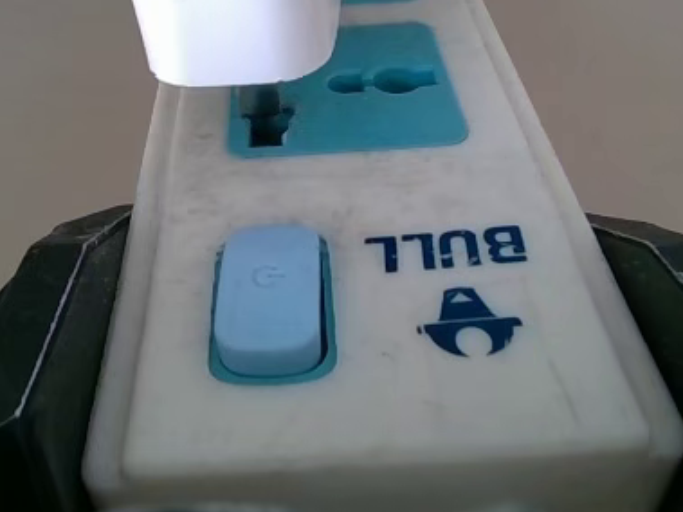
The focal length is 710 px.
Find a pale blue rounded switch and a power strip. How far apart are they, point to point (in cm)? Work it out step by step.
Pale blue rounded switch: pixel (269, 296), depth ≈ 7.2 cm
Power strip: pixel (492, 377), depth ≈ 6.7 cm
Offset in the image plane ≈ 2.2 cm
Depth offset = 7.2 − 6.7 = 0.5 cm
Total distance = √(offset in the image plane² + depth offset²) = √(2.2² + 0.5²) = 2.3 cm
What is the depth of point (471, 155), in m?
0.09
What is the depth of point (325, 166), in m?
0.09
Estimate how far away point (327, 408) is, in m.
0.07
